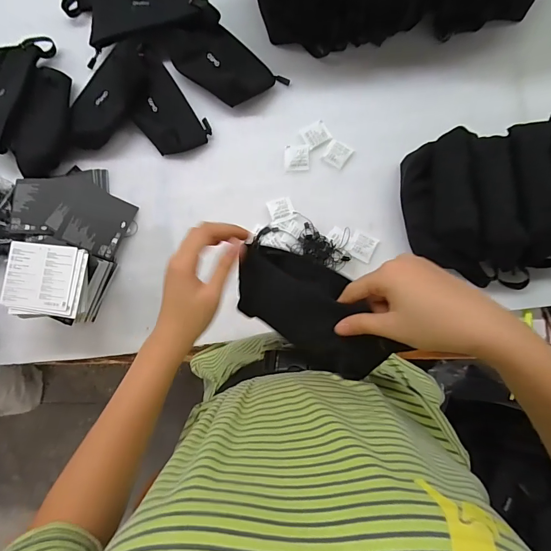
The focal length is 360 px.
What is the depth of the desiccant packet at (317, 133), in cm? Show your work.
Edge pixels: (303, 142), (328, 128)
Actual span ≈ 4.6 cm
Span in pixels = √((328 - 303)² + (142 - 128)²) = 29 px
Depth = focal length × actual span / span in pixels = 360 × 4.6 / 29 = 57.1 cm
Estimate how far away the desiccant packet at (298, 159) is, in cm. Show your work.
Edge pixels: (297, 145), (297, 171)
Actual span ≈ 4.2 cm
Span in pixels = 171 - 145 = 26 px
Depth = focal length × actual span / span in pixels = 360 × 4.2 / 26 = 58.2 cm
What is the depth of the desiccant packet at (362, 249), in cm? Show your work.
Edge pixels: (348, 240), (374, 252)
Actual span ≈ 4.3 cm
Span in pixels = √((374 - 348)² + (252 - 240)²) = 29 px
Depth = focal length × actual span / span in pixels = 360 × 4.3 / 29 = 53.4 cm
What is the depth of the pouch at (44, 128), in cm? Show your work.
Edge pixels: (63, 73), (25, 178)
Actual span ≈ 18.6 cm
Span in pixels = √((63 - 25)² + (178 - 73)²) = 112 px
Depth = focal length × actual span / span in pixels = 360 × 18.6 / 112 = 59.8 cm
